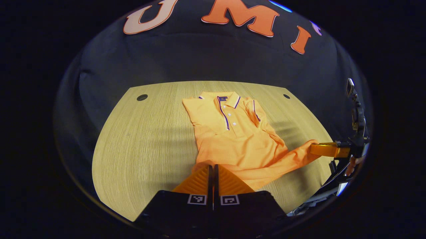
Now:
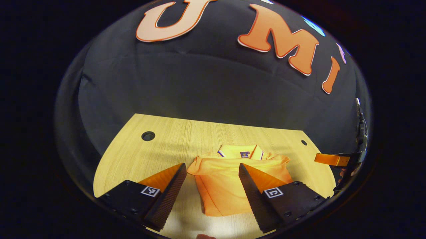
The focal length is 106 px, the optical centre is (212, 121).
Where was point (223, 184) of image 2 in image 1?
[201, 116]
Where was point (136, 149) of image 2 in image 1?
[133, 107]
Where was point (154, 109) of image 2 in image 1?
[146, 79]
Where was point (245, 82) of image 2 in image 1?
[212, 45]
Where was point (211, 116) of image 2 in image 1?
[191, 76]
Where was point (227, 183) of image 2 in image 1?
[205, 115]
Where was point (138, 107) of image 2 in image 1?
[132, 81]
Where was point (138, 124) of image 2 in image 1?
[133, 93]
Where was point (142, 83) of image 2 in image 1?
[134, 61]
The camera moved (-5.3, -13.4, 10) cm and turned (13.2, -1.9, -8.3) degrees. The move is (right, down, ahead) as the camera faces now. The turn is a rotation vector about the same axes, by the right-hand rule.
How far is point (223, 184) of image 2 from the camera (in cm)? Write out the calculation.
In image 1: (201, 116)
Lens distortion: too large to triangulate
Estimated depth ~ 23.5 cm
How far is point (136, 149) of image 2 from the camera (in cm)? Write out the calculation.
In image 1: (133, 107)
Lens distortion: too large to triangulate
Estimated depth ~ 27.8 cm
